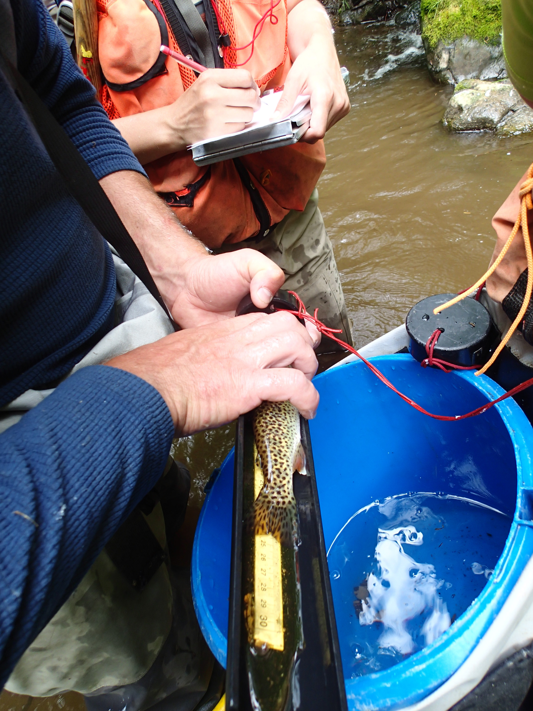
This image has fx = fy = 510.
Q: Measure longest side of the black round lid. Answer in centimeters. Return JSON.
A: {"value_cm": 9.1}
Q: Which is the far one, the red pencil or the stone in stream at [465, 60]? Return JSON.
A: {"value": "stone in stream"}
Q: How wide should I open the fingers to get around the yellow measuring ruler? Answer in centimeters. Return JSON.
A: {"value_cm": 1.7}
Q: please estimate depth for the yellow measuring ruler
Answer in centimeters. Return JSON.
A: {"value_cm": 32.7}
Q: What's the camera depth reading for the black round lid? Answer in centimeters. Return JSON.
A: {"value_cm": 54.0}
